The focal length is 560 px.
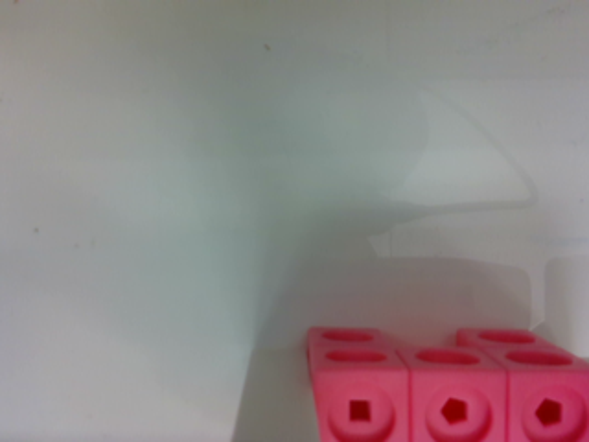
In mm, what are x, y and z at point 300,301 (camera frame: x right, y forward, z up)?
(1, 153, -22)

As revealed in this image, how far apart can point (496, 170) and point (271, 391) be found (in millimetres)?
86

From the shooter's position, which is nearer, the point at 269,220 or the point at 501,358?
the point at 501,358

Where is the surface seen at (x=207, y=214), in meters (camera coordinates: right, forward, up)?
(-0.024, 0.152, 0.001)

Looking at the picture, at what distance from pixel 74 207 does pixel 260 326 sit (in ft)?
0.19

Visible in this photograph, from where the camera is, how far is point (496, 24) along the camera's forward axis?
0.15m

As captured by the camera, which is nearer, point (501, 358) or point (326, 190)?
point (501, 358)

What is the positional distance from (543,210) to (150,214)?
10.7cm

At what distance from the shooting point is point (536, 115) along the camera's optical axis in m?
0.16

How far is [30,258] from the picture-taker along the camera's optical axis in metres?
0.15

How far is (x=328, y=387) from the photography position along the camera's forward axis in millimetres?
116

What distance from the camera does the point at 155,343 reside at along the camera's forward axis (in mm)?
152

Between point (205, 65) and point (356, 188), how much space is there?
0.171 feet

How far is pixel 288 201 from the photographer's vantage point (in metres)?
0.15

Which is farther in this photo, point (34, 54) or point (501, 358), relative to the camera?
point (34, 54)

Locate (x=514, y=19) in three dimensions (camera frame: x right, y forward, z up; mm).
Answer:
(60, 155, 55)

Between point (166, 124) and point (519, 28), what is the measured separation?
0.10 m

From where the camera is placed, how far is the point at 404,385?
117mm

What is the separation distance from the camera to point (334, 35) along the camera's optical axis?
153 millimetres

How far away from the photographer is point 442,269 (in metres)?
0.15

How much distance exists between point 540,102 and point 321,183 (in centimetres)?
6.4
